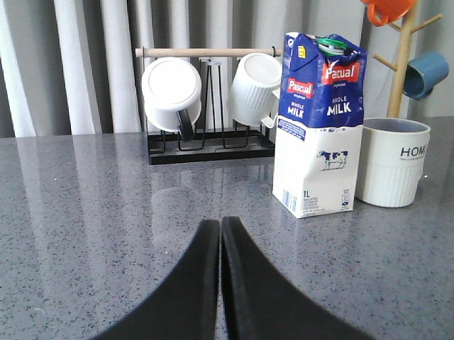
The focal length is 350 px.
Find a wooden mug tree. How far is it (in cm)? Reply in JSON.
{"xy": [408, 27], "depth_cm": 60.0}
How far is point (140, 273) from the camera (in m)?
0.309
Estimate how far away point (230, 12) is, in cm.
69.4
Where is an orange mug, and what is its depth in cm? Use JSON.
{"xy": [384, 12], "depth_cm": 60.6}
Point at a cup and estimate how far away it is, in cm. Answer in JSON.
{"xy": [393, 142], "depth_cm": 38.9}
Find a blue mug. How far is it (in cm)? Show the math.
Position in the image: (428, 69)
Edges: (409, 61), (434, 85)
Span in pixels = sqrt((434 - 409)**2 + (85 - 61)**2) = 35 px
Actual span ~ 6.2 cm
Distance from the camera = focal length * actual span / span in pixels = 350 * 6.2 / 35 = 62.0 cm
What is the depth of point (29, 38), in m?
0.659
